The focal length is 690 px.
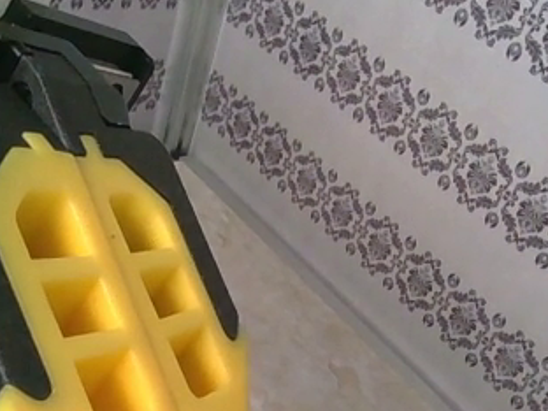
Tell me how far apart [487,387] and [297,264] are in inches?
10.05

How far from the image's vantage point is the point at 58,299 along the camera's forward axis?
0.296ft

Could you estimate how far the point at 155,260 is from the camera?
108 mm

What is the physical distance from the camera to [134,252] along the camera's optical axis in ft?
0.374

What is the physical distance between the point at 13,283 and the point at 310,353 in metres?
0.616

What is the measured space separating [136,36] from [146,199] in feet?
2.479

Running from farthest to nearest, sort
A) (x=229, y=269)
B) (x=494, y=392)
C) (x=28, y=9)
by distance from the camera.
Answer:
(x=229, y=269)
(x=494, y=392)
(x=28, y=9)

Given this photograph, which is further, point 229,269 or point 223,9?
point 223,9

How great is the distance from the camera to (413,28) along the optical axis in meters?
0.668

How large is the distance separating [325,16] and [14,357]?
700 millimetres

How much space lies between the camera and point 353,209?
2.479 ft

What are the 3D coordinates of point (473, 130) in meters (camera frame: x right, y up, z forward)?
(0.181, 0.067, 0.638)

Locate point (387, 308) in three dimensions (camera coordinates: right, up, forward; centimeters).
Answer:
(12.3, -11.2, 74.3)

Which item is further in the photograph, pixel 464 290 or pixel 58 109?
pixel 464 290

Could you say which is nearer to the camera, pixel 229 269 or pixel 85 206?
pixel 85 206

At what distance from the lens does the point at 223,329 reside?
4.49 inches

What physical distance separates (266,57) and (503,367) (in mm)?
430

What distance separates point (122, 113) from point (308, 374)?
1.850ft

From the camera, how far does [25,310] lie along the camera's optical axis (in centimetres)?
8.2

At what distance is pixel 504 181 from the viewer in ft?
2.046

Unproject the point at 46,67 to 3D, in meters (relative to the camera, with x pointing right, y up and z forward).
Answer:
(-0.036, 0.021, 0.113)

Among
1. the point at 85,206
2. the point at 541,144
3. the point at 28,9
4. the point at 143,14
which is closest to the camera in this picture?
the point at 85,206

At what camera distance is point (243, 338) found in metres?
0.118
